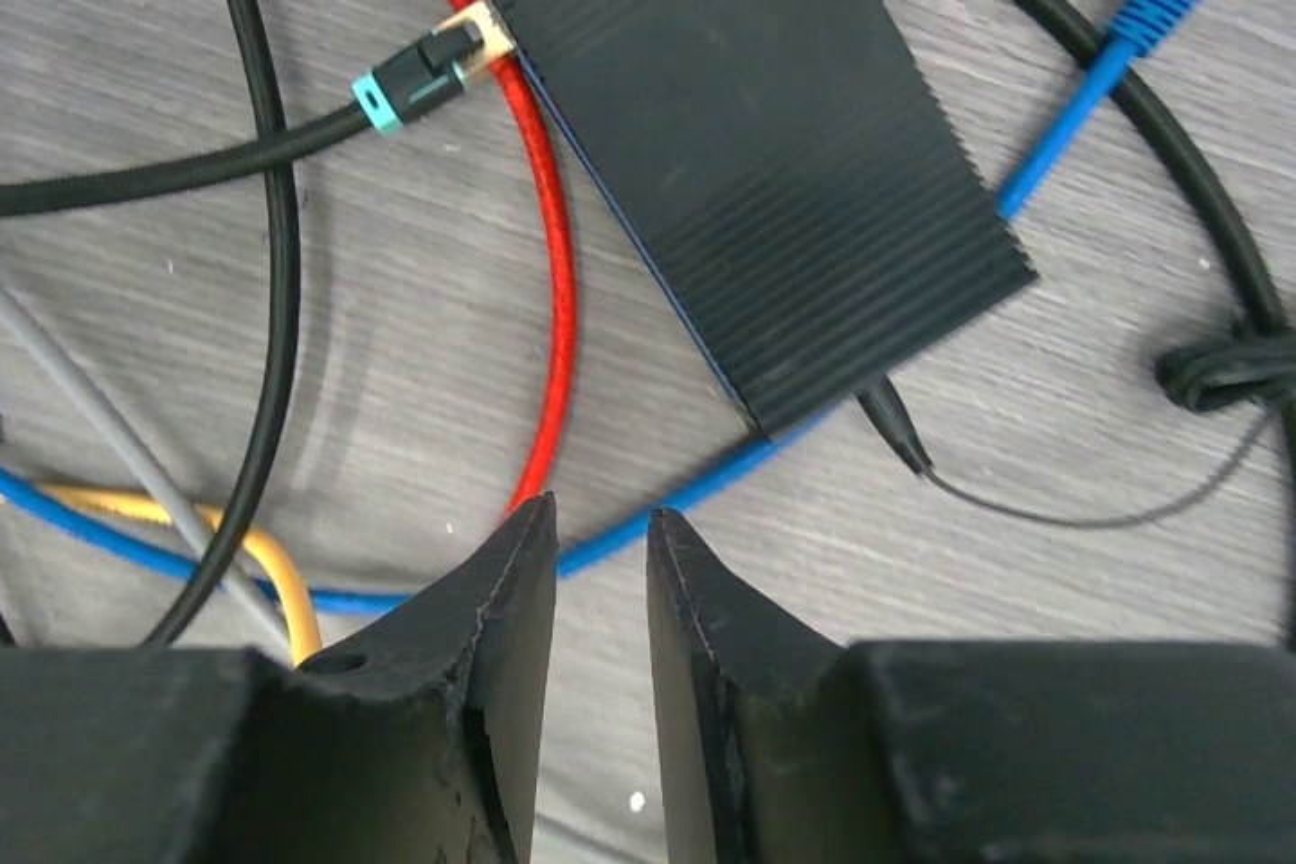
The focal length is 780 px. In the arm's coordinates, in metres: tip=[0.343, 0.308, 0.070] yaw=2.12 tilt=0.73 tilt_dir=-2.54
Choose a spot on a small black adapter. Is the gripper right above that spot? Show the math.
Small black adapter: pixel (749, 117)
Going straight down, the gripper lands at: (608, 466)
Error right in the image ≈ 0.031 m
Error up in the image ≈ 0.079 m
Image right, in the arm's axes = (cos(yaw), sin(yaw)) = (cos(2.12), sin(2.12)) = (-0.522, 0.853)
Image up, in the arm's axes = (-sin(yaw), cos(yaw)) = (-0.853, -0.522)
Move = error right × image right + error up × image up = 0.031 × (-0.522, 0.853) + 0.079 × (-0.853, -0.522) = (-0.084, -0.015) m
Target = tip + move = (0.343, 0.308) + (-0.084, -0.015) = (0.259, 0.293) m
Length of the move = √((-0.084)² + (-0.015)²) = 0.085 m
Lined up (within 0.02 m)? 0.085 ≥ 0.02, so no
